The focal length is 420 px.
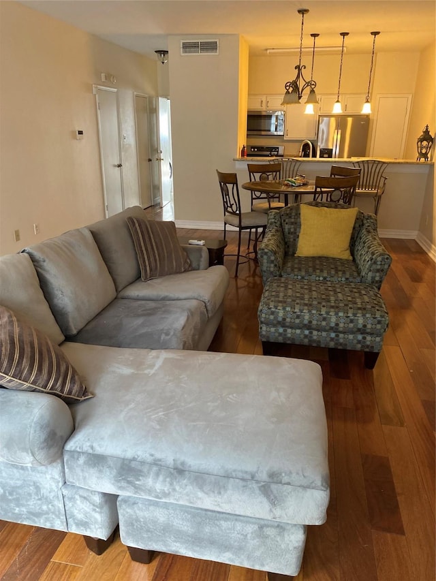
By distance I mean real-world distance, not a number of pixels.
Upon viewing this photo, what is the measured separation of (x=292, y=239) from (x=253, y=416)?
7.60ft

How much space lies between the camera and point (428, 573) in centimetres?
145

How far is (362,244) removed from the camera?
3.23 metres

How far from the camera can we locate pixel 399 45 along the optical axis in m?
6.18

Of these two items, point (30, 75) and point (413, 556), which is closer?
point (413, 556)

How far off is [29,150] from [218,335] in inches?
126

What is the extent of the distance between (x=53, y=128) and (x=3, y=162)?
1033mm

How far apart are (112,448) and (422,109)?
675cm

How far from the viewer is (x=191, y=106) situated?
597 cm

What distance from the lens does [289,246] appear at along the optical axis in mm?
3516

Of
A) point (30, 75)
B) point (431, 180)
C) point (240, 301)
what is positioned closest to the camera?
point (240, 301)

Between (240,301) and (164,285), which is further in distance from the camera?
(240,301)

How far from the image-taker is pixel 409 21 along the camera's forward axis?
4.85m

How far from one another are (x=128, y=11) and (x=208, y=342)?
3.93 meters

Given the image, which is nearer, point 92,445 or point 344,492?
point 92,445

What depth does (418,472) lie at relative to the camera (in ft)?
6.16

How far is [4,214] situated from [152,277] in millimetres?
2408

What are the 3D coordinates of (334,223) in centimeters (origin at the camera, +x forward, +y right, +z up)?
(335, 93, 53)

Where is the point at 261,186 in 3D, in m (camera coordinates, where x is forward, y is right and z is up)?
(4.58, 0.47, 1.12)

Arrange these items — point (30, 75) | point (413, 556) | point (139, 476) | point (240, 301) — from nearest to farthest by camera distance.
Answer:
1. point (139, 476)
2. point (413, 556)
3. point (240, 301)
4. point (30, 75)

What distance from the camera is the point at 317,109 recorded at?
24.4 ft

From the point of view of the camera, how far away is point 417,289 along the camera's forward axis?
159 inches

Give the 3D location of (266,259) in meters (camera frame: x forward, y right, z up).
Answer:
(3.02, 0.35, 0.22)
